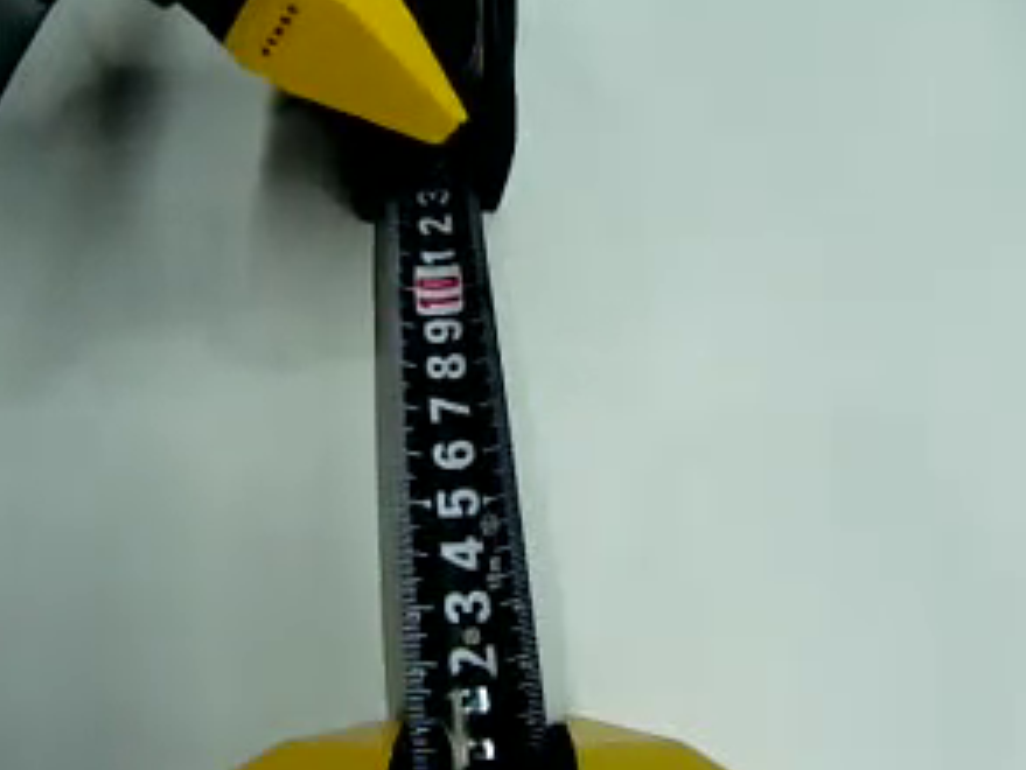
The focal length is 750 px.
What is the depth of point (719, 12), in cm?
23.5
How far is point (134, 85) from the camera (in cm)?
22.4
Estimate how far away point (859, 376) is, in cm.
15.9
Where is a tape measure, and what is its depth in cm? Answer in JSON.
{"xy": [474, 705], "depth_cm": 11.6}
